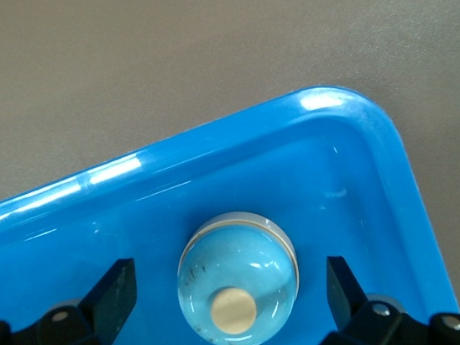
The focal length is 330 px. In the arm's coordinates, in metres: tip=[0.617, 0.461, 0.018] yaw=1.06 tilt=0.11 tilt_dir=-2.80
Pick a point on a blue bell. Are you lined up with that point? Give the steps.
Blue bell: pixel (237, 274)
Spot straight below the gripper: (230, 263)
Gap right in the image ≈ 0.006 m
Gap up in the image ≈ 0.002 m
Image right, in the arm's axes = (cos(yaw), sin(yaw)) = (cos(1.06), sin(1.06)) = (0.489, 0.872)
Image up, in the arm's axes = (-sin(yaw), cos(yaw)) = (-0.872, 0.489)
Move = gap right × image right + gap up × image up = 0.006 × (0.489, 0.872) + 0.002 × (-0.872, 0.489) = (0.001, 0.006) m
Goal = tip + move = (0.617, 0.461) + (0.001, 0.006) = (0.618, 0.467) m
Length of the move = √(0.001² + 0.006²) = 0.006 m
Lined up (within 0.02 m)? 0.006 < 0.02, so yes
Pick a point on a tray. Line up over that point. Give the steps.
Tray: pixel (376, 144)
Spot straight below the gripper: (230, 263)
Gap right in the image ≈ 0.069 m
Gap up in the image ≈ 0.059 m
Image right, in the arm's axes = (cos(yaw), sin(yaw)) = (cos(1.06), sin(1.06)) = (0.489, 0.872)
Image up, in the arm's axes = (-sin(yaw), cos(yaw)) = (-0.872, 0.489)
Move = gap right × image right + gap up × image up = 0.069 × (0.489, 0.872) + 0.059 × (-0.872, 0.489) = (-0.018, 0.089) m
Goal = tip + move = (0.617, 0.461) + (-0.018, 0.089) = (0.599, 0.550) m
Length of the move = √((-0.018)² + 0.089²) = 0.091 m
Lined up already (within 0.02 m)? 0.091 ≥ 0.02, so no
